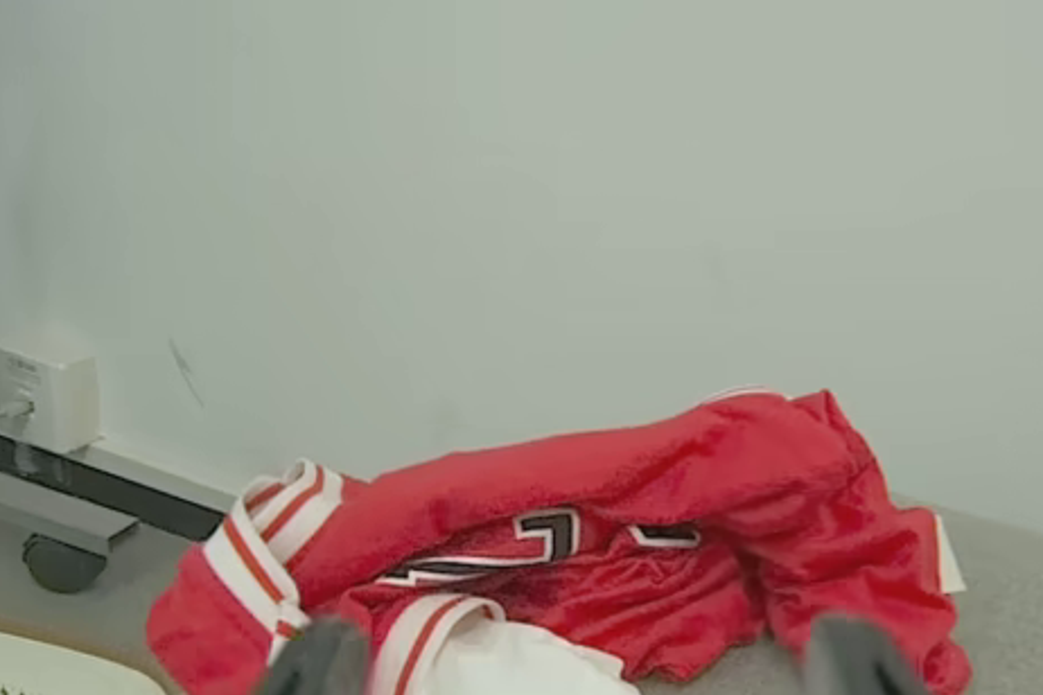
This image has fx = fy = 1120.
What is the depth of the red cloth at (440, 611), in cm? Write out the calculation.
Actual size ≈ 23.0 cm
Opposite edges: (160, 656), (940, 532)
Apparent size = √((940 − 160)² + (656 − 532)²) = 790 px
Distance from the camera = focal length × actual size ÷ apparent size = 1120 × 23.0 ÷ 790 = 32.6 cm
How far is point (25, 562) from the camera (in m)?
0.927
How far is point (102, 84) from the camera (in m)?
0.891
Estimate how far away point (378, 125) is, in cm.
81.2
